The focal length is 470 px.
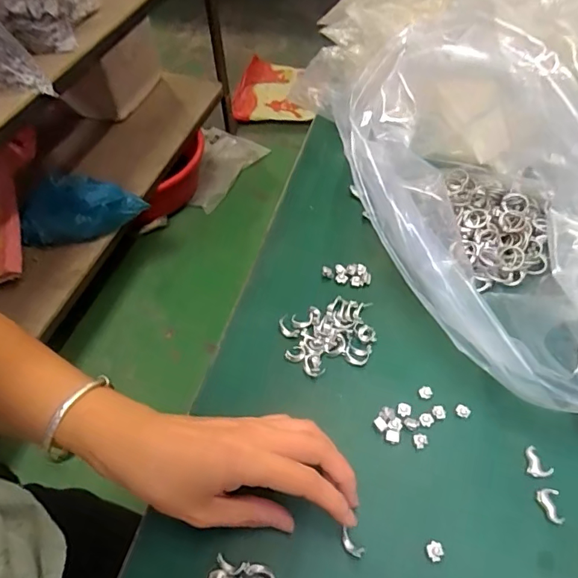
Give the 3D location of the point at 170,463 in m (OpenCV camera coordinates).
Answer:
(-0.066, 0.097, 0.261)

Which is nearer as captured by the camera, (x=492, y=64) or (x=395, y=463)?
(x=492, y=64)

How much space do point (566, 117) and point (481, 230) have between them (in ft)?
0.548

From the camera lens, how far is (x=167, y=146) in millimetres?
1436

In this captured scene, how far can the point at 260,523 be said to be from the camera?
10.94 inches

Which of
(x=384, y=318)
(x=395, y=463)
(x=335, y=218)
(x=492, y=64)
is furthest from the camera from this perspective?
(x=335, y=218)

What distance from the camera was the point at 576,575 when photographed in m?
0.273

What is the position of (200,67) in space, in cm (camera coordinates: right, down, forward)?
(-35.9, -89.7, 191.2)

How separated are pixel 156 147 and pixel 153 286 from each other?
44.1cm

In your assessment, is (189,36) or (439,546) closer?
(439,546)

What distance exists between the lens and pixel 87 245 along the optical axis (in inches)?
44.02

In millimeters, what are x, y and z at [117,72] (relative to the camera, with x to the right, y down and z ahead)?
(-493, -623, 1361)

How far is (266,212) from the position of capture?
1493mm

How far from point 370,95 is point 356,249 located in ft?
0.490

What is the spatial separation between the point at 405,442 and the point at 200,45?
79.04 inches

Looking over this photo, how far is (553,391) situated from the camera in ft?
0.850

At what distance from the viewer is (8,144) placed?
124.9 centimetres

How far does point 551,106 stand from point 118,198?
1005mm

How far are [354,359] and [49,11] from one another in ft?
3.001

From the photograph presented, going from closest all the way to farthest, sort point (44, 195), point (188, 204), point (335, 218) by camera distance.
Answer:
point (335, 218), point (44, 195), point (188, 204)

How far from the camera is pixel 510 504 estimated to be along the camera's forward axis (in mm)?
300

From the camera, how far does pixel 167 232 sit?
55.67 inches

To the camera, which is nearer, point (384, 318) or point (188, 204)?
point (384, 318)
